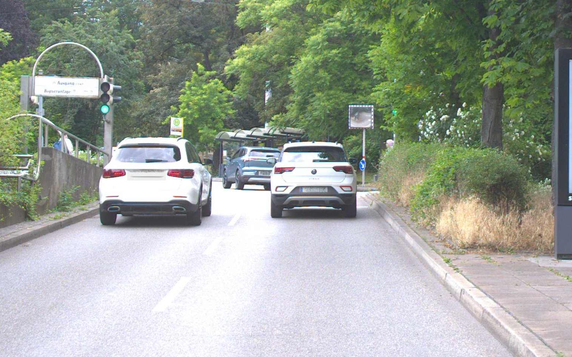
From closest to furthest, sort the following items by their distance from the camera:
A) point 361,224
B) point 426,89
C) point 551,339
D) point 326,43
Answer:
point 551,339 < point 361,224 < point 426,89 < point 326,43

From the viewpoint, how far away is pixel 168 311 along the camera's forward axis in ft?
39.7

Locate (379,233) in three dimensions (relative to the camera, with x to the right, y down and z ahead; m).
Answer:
(1.64, 0.96, 22.43)

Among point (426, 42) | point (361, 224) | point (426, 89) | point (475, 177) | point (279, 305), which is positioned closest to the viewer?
point (279, 305)

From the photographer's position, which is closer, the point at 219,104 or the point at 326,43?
the point at 326,43

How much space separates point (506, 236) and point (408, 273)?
5.64 feet

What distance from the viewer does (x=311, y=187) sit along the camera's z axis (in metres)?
25.1

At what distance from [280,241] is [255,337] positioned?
33.2 feet

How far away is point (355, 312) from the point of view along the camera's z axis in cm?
1213

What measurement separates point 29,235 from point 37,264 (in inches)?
121

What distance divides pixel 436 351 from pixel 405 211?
16336 millimetres

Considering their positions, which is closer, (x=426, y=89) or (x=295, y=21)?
(x=426, y=89)

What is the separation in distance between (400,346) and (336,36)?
1776 inches

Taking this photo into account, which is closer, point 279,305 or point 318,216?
point 279,305

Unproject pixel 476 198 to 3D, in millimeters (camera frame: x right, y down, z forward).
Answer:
(2883, 300, 19290)

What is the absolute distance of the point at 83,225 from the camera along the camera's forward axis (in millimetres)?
23711

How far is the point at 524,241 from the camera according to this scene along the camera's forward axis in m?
16.8

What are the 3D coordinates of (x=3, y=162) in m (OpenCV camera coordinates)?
(-5.01, -0.29, 22.73)

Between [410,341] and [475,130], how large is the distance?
18080 mm

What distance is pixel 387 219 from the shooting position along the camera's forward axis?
84.7 ft

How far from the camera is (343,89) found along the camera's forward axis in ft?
185

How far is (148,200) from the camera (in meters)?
22.5

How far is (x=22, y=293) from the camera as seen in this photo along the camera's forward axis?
1340 cm
